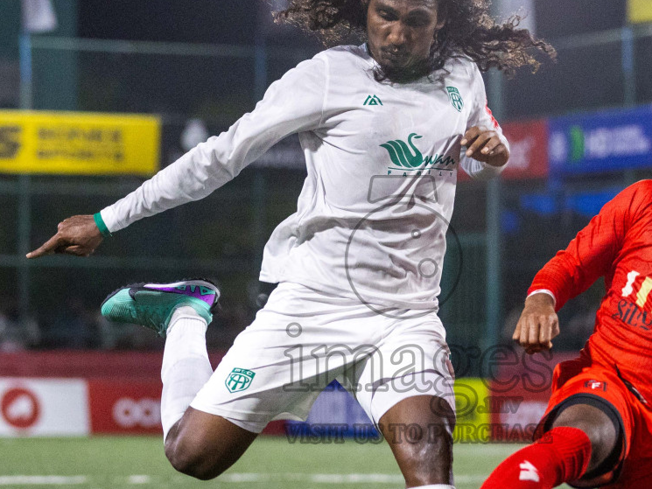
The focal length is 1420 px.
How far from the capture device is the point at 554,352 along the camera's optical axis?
758 inches

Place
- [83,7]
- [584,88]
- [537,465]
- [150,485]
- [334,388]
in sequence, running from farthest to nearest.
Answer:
[83,7]
[584,88]
[334,388]
[150,485]
[537,465]

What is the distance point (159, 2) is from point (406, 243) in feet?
108

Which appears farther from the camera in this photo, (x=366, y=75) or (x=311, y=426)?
(x=311, y=426)

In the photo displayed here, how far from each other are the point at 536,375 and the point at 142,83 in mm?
9089

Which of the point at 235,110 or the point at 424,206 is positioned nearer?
the point at 424,206

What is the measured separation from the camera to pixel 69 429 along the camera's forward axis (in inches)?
716

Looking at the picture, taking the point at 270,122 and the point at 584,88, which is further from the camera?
the point at 584,88

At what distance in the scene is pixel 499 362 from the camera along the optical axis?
18.1m

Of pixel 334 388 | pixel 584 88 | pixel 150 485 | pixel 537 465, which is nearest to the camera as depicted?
pixel 537 465

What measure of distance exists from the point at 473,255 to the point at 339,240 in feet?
55.1

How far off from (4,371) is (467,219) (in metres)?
7.12

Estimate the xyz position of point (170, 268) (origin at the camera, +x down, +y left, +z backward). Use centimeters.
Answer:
(38, 249, -2300)

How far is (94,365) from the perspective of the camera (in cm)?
2006

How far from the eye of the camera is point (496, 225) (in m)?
20.5

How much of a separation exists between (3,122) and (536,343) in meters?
19.1

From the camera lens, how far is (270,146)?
15.6ft

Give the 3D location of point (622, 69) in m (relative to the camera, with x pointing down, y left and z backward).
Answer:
(-2.52, -4.26, -20.28)

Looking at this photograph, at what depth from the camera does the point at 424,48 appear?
457cm

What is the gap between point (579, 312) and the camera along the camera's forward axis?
20297 millimetres

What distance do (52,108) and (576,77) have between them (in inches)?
318

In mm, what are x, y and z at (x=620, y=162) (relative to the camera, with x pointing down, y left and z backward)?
(-1162, -4148, -19815)

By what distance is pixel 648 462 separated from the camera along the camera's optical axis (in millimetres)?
4431
